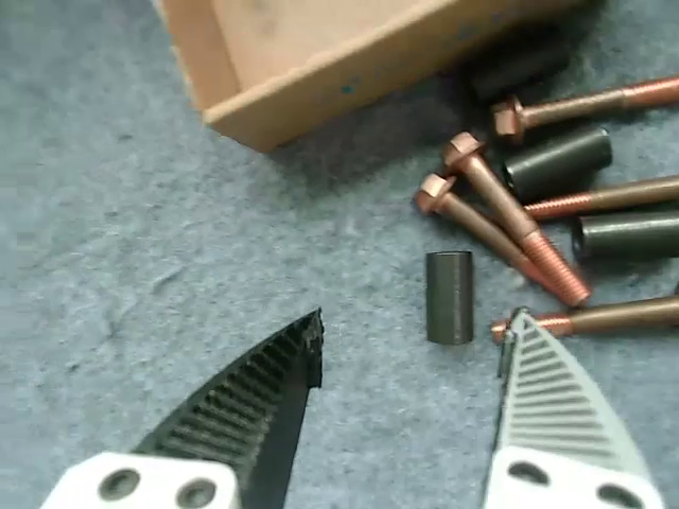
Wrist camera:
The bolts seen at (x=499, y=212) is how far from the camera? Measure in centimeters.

17.8cm.

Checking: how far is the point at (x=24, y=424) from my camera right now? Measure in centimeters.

23.3cm.

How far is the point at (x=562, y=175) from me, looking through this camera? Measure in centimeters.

17.4cm.

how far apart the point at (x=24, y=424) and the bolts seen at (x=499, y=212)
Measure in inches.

9.5in.

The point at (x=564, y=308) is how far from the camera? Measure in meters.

0.182m.

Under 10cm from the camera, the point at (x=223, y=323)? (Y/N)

N.

